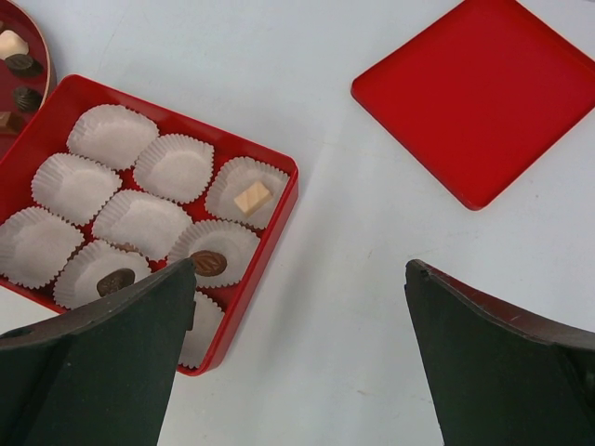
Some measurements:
- I want to know how far point (x=527, y=96) is from the camera. In millimetres, please. A rough figure will do. Use a full sentence.
- From the viewpoint of this photo, point (x=527, y=96) is 415 mm away.
- In this picture, how far from the camera is point (x=482, y=72), in millimetres? A rough figure will do. Tell me briefly.
- Looking through the camera, point (x=482, y=72) is about 425 mm away.
- How distant is point (x=306, y=29) from point (x=327, y=368), in millimetres? A rough figure will do. Tell me briefly.
- The distance of point (x=327, y=368) from point (x=306, y=29) is about 391 mm.
- So how far away from us is point (x=19, y=185) in this picture, in millimetres? A rough figure will do. Tell me briefly.
- The depth of point (x=19, y=185) is 344 mm.
- Point (x=327, y=368) vs point (x=306, y=29): is the first one farther from the camera?
- Nope.
- distance camera point (x=180, y=279)
In millimetres, please. A rough figure will do. Tell me briefly.
- The camera's distance to point (x=180, y=279) comes out to 132 mm.
- For this image, determine the depth of point (x=533, y=269). In millimetres, please. A rough figure will do. Tell me briefly.
- Measured from the camera, point (x=533, y=269) is 356 mm away.
- If you measured straight from point (x=533, y=269) to point (x=180, y=279) with a ruler, what would you get, in millimetres? A rough figure will do. Use a full sentence.
- A straight line from point (x=533, y=269) to point (x=180, y=279) would be 354 mm long.
